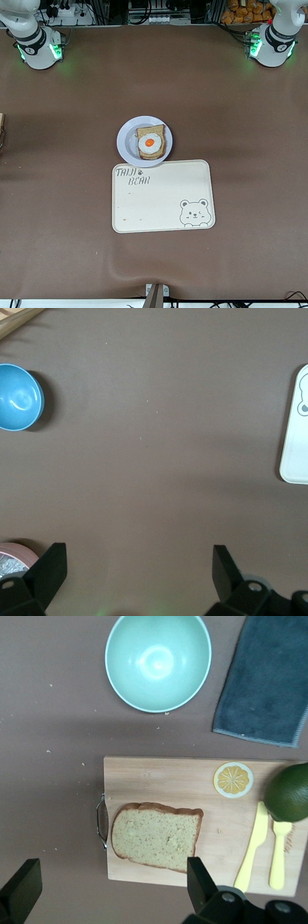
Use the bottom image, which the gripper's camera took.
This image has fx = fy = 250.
(1) Looking down the gripper's axis, how far ahead of the tips is the yellow knife at <252, 847>? (Unit: mm) Tell me briefly.
Solution: It's 230 millimetres.
(2) I'm aiming for the yellow knife at <252, 847>: left or right from here? Tell me briefly.
Solution: Looks like right.
